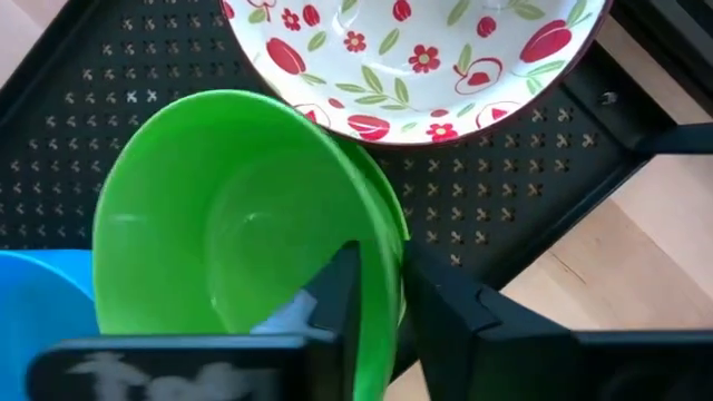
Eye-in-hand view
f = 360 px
Current distance from fingertips to the green mini bowl seen at 223,223?
(A) 5.3cm
(B) 8.8cm
-> (B) 8.8cm
How does the arm need to move the fingertips, in the gripper frame, to reach the floral mini bowl seen at 423,67?
(A) 1.8cm right, then 5.4cm down, then 6.3cm forward
(B) 1.8cm right, then 5.4cm up, then 6.3cm forward
-> (B) 1.8cm right, then 5.4cm up, then 6.3cm forward
